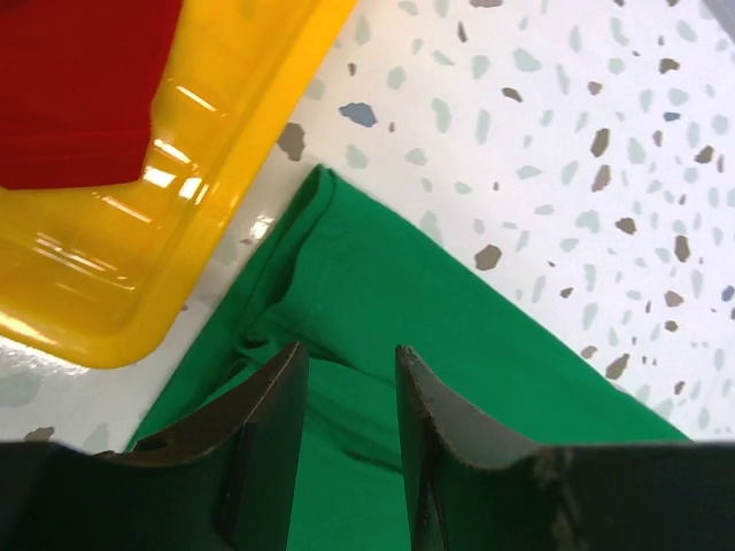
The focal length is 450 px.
Q1. Looking at this image, is the yellow tray located at (103,263) placed to the right or the left of the green cloth located at (346,280)?
A) left B) right
A1. A)

Q2. Is 3 cm of forward travel too little to carry the fingertips to the point where they line up with the yellow tray located at (103,263)?
A) No B) Yes
A2. B)

Q3. Does forward motion of 3.2 cm put the gripper's fingertips on the far side of the point level with the green cloth located at (346,280)?
A) No B) Yes
A3. A)

